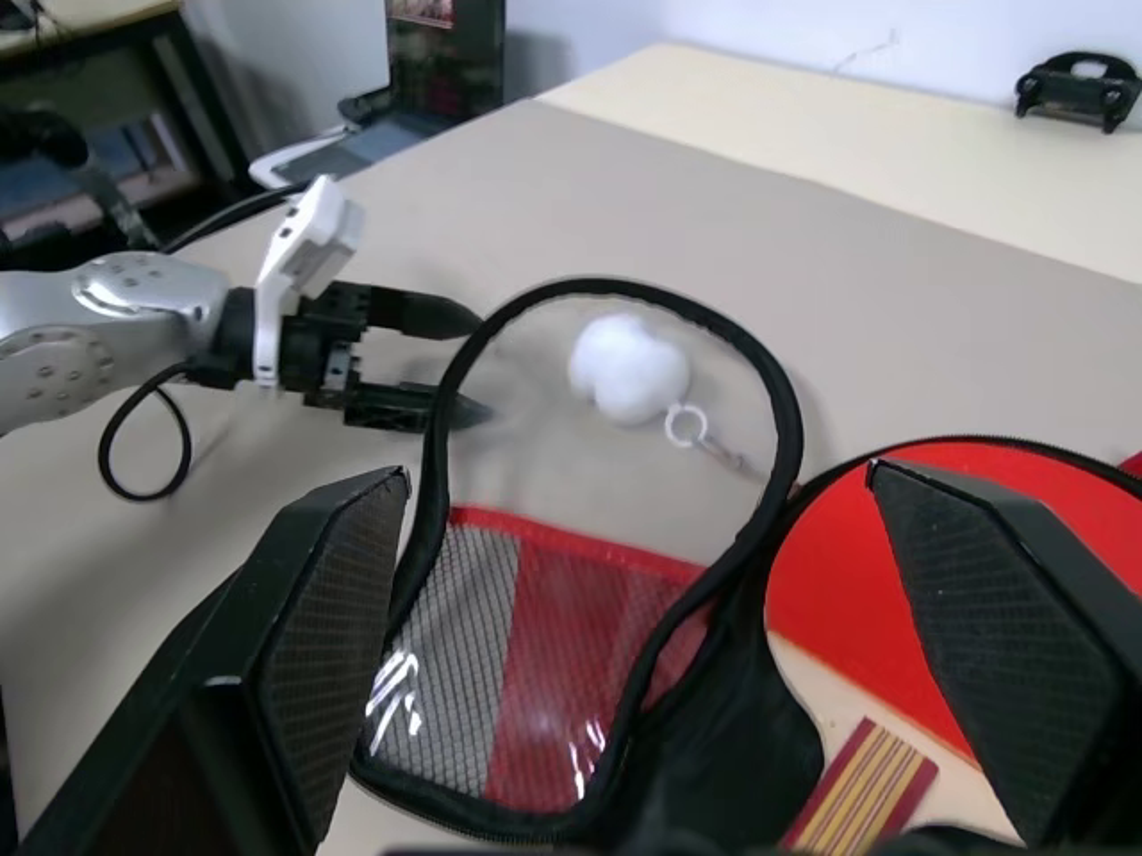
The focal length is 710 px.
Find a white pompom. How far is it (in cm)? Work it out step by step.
Location: (628, 370)
Endpoints: (582, 331), (670, 405)
Size in pixels = √((670 - 582)² + (405 - 331)²) = 115 px
True size ≈ 6.1 cm
Distance = focal length × true size / size in pixels = 710 × 6.1 / 115 = 37.7 cm
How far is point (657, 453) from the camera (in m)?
0.355
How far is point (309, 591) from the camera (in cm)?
6.9
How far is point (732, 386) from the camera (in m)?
0.383
